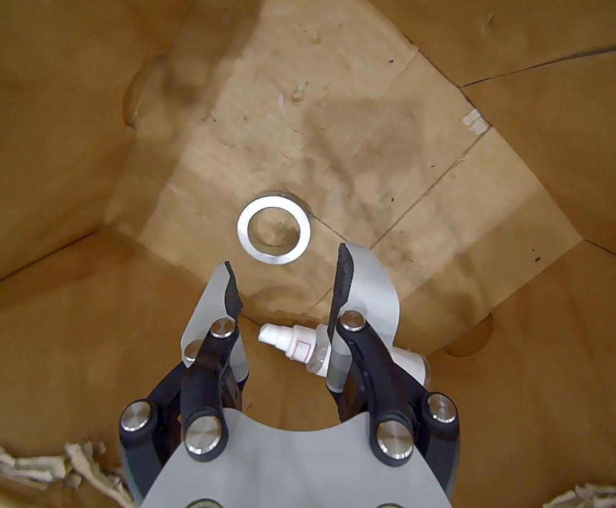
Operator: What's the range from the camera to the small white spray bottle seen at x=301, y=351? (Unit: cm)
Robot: 20.0
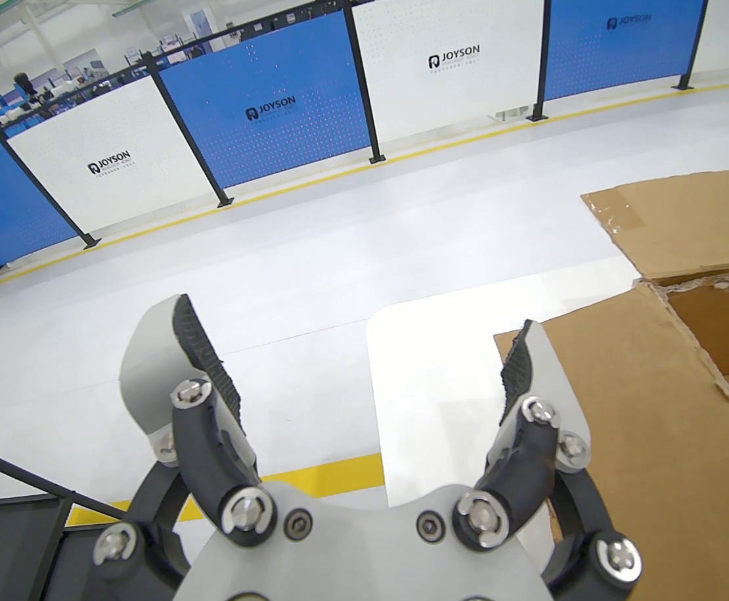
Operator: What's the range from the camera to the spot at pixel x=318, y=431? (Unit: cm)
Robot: 117.3
